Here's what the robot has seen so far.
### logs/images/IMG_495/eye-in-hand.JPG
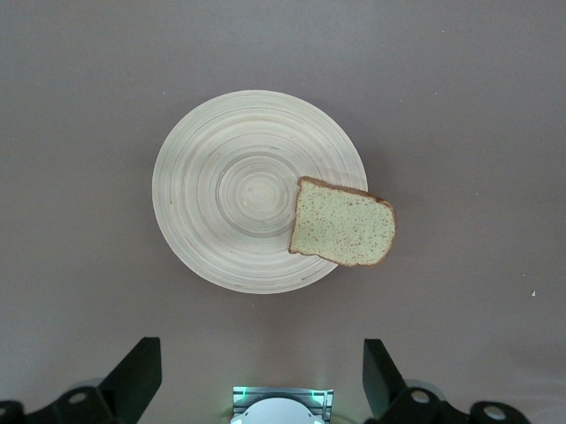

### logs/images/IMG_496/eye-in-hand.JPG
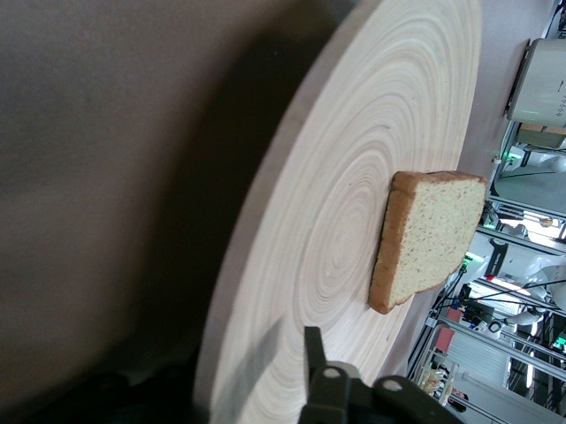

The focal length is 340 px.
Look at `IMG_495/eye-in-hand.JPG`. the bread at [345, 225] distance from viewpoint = 47.9 cm
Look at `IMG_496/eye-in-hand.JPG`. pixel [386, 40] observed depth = 12.4 cm
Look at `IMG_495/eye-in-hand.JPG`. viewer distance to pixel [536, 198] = 51.8 cm
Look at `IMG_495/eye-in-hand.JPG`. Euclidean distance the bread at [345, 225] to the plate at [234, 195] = 16.6 cm
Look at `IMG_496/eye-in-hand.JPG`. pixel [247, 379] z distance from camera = 11.8 cm
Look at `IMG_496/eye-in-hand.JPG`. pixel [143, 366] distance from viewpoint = 11.6 cm
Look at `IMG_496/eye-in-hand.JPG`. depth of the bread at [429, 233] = 25.1 cm
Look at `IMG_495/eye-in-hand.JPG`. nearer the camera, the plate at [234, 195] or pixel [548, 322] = The plate at [234, 195]
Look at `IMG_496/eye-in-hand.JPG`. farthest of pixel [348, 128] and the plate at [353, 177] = The plate at [353, 177]
